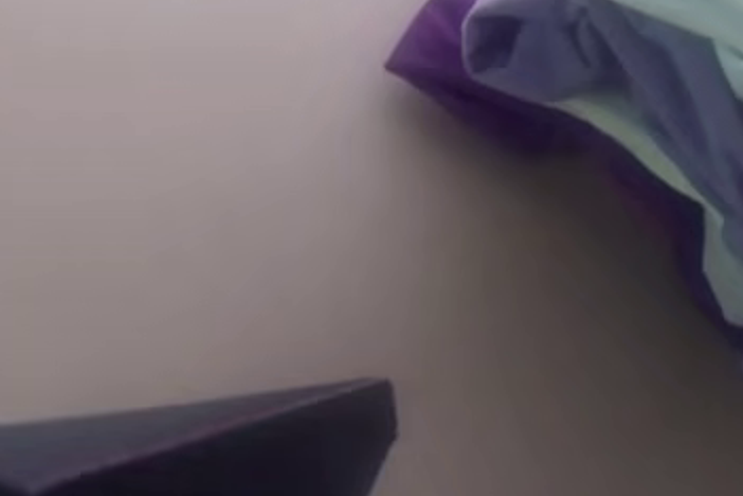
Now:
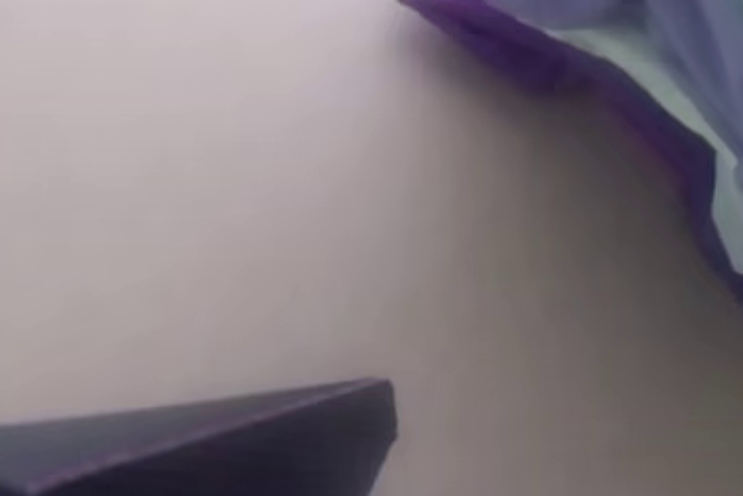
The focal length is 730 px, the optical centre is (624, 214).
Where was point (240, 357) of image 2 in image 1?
hidden
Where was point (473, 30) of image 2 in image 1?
[461, 96]
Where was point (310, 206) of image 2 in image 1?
[311, 280]
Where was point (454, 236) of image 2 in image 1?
[452, 302]
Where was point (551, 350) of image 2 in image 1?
[551, 408]
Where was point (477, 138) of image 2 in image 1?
[470, 203]
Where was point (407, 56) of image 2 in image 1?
[397, 119]
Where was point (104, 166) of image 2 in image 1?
[109, 249]
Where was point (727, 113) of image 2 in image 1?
[710, 177]
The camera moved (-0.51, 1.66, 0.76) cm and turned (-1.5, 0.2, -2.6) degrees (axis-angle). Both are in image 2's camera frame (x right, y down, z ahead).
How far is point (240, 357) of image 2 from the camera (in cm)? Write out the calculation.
Match in image 1: hidden, so can't triangulate
Estimated depth ≈ 22.9 cm
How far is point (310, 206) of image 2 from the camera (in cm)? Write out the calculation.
Match in image 1: (311, 280)
Lens distortion: too large to triangulate
Estimated depth ≈ 26.6 cm
